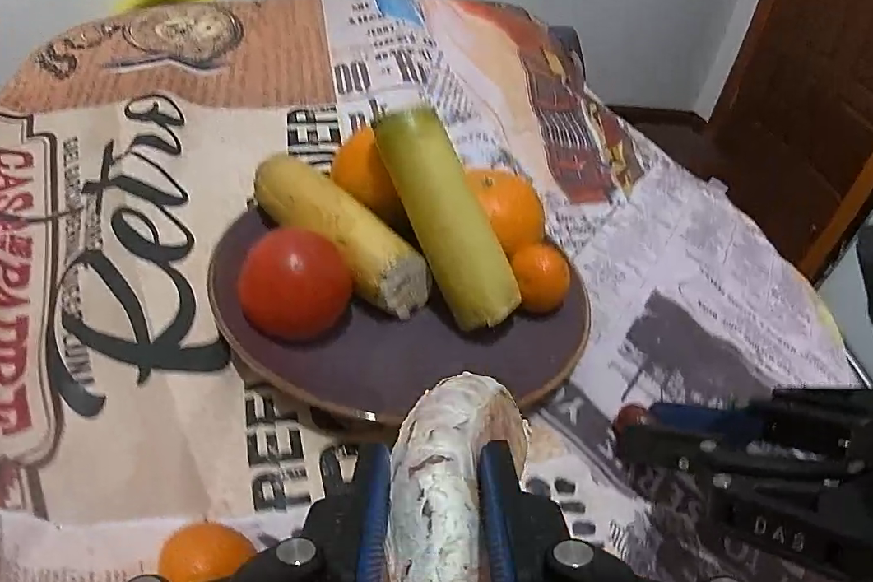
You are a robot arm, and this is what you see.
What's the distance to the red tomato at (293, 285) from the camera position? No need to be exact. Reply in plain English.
From the lens, the red tomato at (293, 285) is about 0.20 metres away.
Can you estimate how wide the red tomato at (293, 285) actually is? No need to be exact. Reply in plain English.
To grasp the red tomato at (293, 285), the gripper must open about 0.05 metres.
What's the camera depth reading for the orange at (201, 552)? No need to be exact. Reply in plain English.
The orange at (201, 552) is at a depth of 0.14 metres.
